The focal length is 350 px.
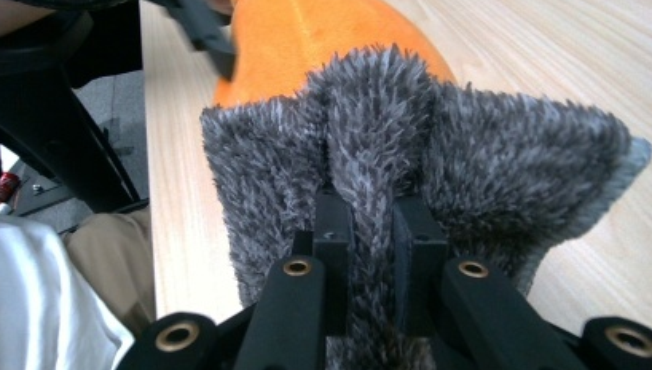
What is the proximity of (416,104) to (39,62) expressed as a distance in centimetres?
35.0

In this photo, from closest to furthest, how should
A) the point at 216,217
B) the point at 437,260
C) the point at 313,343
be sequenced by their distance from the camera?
1. the point at 313,343
2. the point at 437,260
3. the point at 216,217

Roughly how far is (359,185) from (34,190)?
1.548 m

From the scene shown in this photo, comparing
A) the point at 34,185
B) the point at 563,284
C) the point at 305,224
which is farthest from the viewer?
the point at 34,185

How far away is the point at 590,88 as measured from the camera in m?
0.227

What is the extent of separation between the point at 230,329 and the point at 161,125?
0.258 metres

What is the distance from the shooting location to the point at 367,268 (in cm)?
8.1

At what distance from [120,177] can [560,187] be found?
52.2 cm

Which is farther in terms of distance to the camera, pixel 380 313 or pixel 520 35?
pixel 520 35

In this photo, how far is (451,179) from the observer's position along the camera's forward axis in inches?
3.25

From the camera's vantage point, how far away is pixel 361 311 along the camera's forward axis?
0.082 metres

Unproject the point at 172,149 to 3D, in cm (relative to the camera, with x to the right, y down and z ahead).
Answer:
(-11.6, -2.7, 26.4)

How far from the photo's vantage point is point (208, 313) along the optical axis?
0.611ft

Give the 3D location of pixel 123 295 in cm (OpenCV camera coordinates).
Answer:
(-17.1, 9.4, 29.2)

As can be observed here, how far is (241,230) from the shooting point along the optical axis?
0.316ft

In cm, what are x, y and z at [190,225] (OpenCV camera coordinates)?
(-8.6, 2.6, 22.1)

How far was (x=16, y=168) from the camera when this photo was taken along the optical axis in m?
1.314

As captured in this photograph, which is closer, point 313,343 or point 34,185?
point 313,343

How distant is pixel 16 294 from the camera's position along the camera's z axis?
257mm

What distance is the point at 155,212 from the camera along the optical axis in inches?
9.12

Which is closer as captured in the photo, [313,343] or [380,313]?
[313,343]

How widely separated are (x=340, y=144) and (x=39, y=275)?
306 millimetres
